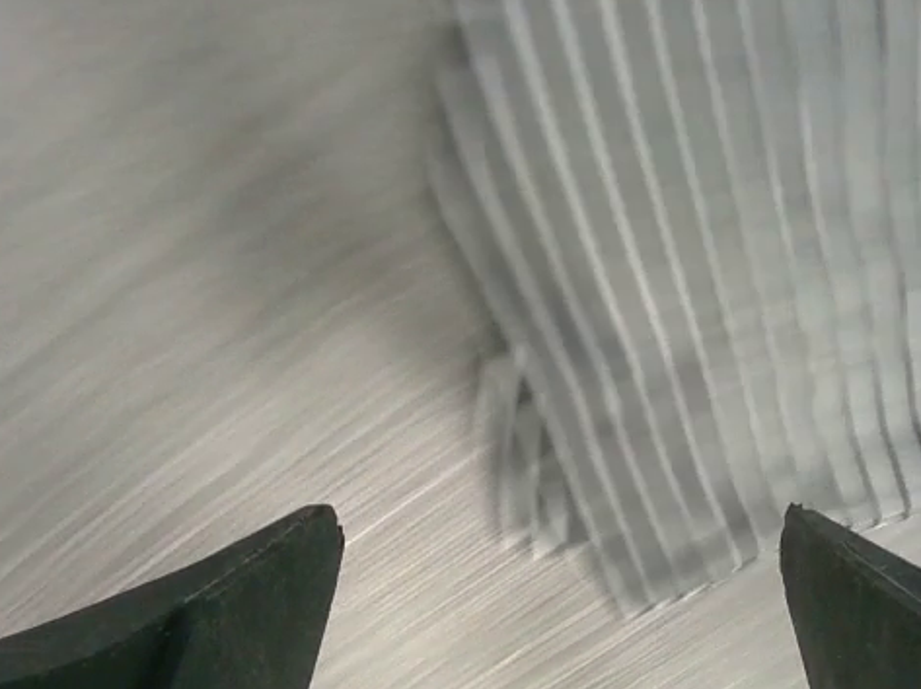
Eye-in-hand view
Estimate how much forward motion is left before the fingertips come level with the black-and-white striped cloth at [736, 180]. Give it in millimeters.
77
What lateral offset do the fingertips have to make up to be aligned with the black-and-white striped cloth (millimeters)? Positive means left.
-42
